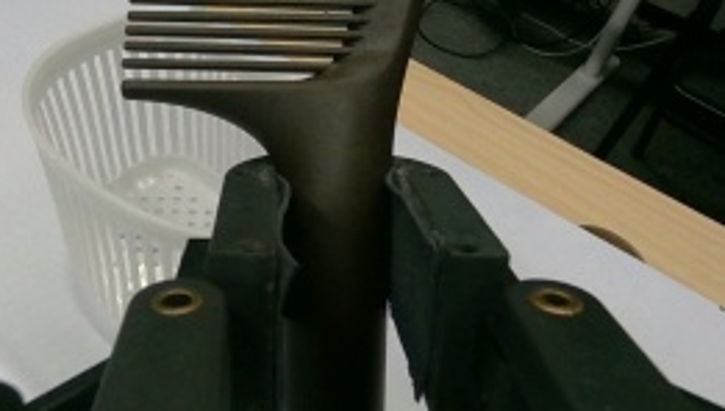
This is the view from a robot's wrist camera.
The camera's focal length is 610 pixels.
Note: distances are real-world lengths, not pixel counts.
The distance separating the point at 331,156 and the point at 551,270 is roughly 25.3 cm.
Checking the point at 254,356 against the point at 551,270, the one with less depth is the point at 254,356.
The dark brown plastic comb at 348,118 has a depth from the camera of 9.3 cm.
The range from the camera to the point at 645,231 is 38.8 cm.
